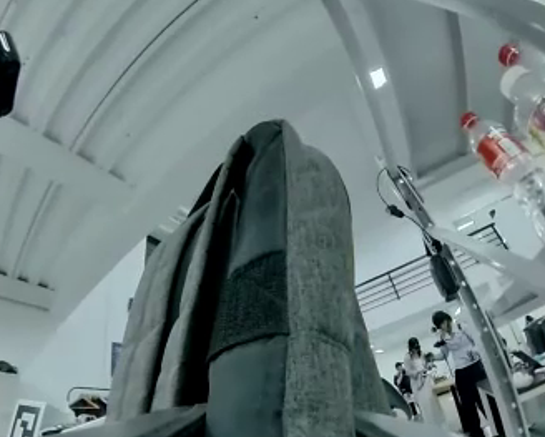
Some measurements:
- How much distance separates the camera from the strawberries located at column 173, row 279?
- No strawberries in view.
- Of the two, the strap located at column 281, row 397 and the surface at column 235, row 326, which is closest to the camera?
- The strap located at column 281, row 397.
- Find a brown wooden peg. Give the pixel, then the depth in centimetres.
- Brown wooden peg not visible.
